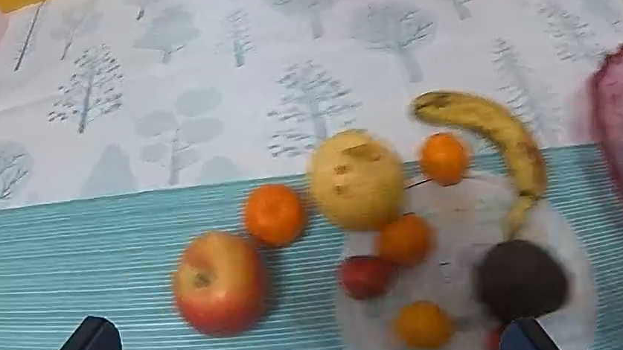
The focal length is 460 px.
To reach the banana at <522, 155>, the yellow pear at <358, 178> would have to move horizontally in the image, toward the right.
Carrying the banana at <522, 155> to the apple at <220, 282> means a horizontal move to the left in the frame.
direction to move the apple at <220, 282> to reach the avocado at <522, 282>, left or right: right
Vertical direction in the photo, the avocado at <522, 282> to the yellow pear at <358, 178>: up.
